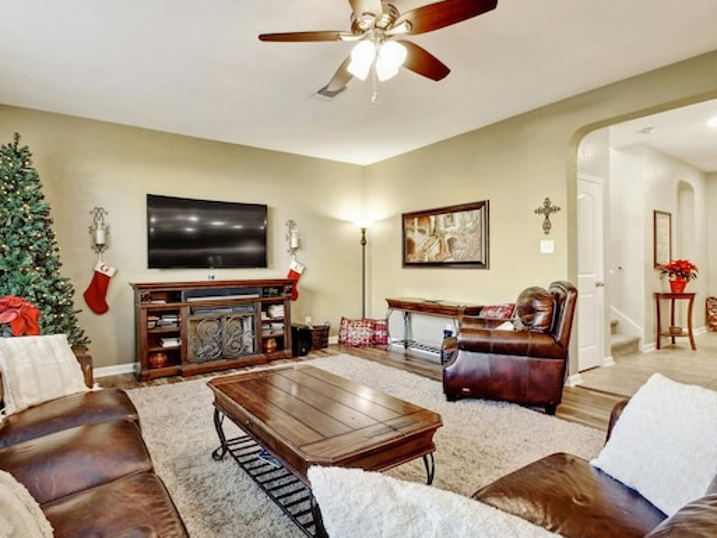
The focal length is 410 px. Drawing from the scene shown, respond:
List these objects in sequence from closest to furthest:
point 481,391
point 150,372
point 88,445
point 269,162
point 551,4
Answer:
point 88,445, point 551,4, point 481,391, point 150,372, point 269,162

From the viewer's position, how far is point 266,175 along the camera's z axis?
5.38 meters

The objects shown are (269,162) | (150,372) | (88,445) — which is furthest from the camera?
(269,162)

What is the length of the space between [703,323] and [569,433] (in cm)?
627

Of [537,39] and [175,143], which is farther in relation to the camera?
[175,143]

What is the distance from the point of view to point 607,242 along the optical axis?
493 cm

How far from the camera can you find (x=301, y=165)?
5.69m

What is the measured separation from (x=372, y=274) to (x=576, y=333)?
2.97m

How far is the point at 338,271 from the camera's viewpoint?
6.07 m

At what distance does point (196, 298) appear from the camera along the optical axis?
14.4 ft

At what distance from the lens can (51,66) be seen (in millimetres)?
2985

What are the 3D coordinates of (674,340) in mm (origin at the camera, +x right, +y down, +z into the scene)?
(4570, 1022, 6123)

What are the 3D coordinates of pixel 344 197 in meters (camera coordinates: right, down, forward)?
(-0.22, -1.09, 6.17)

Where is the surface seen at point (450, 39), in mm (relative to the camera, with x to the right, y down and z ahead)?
(620, -1553, 2745)

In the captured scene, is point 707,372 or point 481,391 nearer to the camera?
point 481,391

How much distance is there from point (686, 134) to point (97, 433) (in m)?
6.65

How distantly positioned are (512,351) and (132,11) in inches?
136

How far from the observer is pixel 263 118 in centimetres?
417

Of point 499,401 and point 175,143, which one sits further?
point 175,143

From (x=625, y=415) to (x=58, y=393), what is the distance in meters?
2.60

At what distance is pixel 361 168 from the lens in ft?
20.8

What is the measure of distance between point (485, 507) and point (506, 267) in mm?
4119

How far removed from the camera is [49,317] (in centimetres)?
332
